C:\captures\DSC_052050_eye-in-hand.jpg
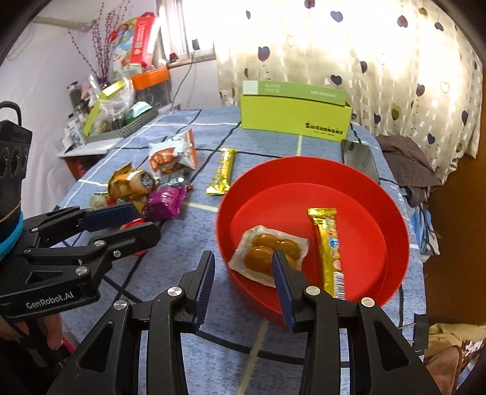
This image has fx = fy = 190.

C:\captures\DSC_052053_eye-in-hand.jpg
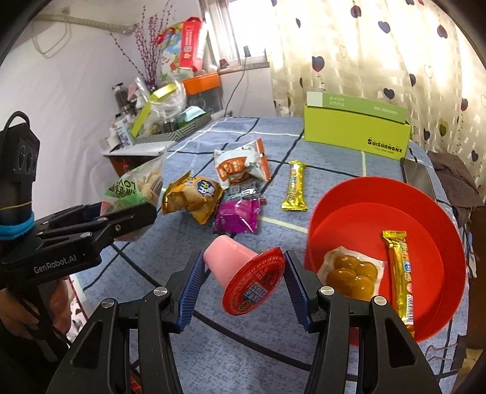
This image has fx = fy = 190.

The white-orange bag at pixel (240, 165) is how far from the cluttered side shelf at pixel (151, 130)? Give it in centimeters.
Approximately 58.7 centimeters

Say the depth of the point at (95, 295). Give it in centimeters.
Approximately 19.9 centimeters

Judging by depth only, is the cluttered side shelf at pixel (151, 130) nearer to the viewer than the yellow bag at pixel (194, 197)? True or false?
False

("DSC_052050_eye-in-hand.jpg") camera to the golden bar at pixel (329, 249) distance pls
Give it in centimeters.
Approximately 17.3 centimeters

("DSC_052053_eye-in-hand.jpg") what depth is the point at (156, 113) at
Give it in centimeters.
Approximately 60.1 centimeters

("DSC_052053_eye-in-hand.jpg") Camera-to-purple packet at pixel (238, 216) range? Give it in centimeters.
Approximately 23.7 centimeters

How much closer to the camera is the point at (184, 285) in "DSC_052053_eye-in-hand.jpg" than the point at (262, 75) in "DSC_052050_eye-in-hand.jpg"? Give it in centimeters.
50.9 centimeters

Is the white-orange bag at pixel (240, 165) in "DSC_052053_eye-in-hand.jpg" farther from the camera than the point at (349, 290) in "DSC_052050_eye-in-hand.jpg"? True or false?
True

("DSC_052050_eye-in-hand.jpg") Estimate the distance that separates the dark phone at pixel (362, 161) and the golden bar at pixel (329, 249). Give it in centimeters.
Approximately 25.6 centimeters

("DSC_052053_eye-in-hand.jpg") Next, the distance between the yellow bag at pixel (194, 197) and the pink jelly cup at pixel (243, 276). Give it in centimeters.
Approximately 19.1 centimeters

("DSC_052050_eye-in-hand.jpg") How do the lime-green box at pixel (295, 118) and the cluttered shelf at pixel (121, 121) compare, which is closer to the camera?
The lime-green box

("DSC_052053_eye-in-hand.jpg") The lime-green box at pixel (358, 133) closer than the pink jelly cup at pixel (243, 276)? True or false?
False

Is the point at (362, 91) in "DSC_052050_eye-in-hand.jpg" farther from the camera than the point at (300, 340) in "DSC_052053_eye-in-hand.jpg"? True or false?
True

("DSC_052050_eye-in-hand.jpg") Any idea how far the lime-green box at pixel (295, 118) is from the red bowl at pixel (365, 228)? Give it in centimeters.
Approximately 30.2 centimeters

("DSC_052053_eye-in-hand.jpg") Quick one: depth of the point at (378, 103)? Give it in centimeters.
Approximately 27.8 centimeters

